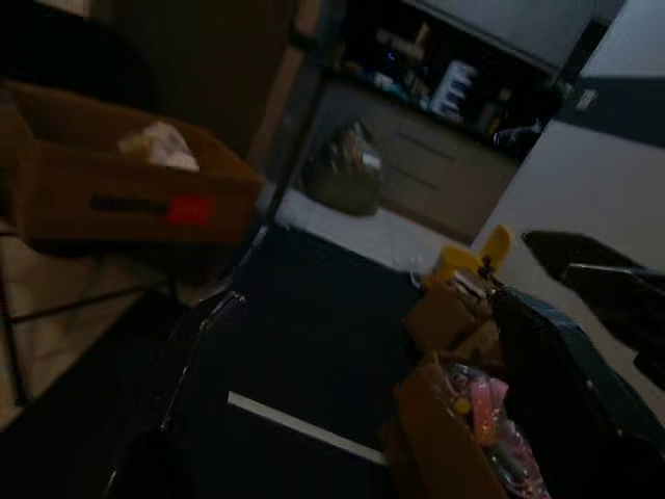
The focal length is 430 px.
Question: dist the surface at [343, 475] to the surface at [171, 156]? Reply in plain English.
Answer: The direct distance between the surface at [343, 475] and the surface at [171, 156] works out to 31.9 inches.

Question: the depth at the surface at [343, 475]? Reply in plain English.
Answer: The surface at [343, 475] sits 38.5 inches from the camera.

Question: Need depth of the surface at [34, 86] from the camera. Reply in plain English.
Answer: The surface at [34, 86] is at a depth of 32.8 inches.

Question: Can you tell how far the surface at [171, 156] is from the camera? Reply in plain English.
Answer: Measured from the camera, the surface at [171, 156] is 34.9 inches away.

